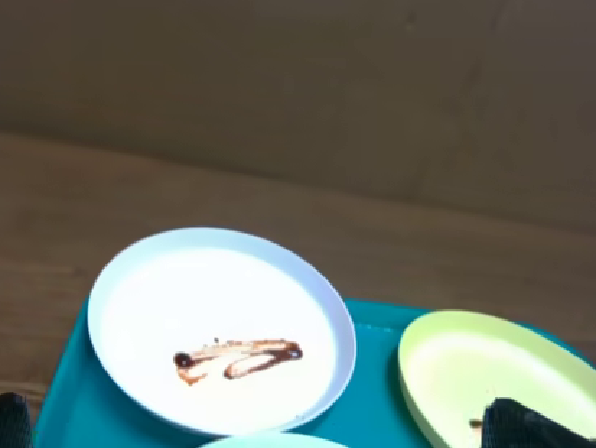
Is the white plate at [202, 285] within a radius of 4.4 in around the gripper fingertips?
No.
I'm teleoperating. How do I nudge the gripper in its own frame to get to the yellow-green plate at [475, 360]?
7.0 in to the right / 7.0 in down / 9.3 in forward.
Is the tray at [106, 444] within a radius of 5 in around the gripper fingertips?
No.
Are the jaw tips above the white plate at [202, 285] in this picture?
No.
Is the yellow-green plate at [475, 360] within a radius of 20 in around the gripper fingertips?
Yes.
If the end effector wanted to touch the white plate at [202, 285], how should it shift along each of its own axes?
1.7 in to the left / 4.5 in down / 9.8 in forward.
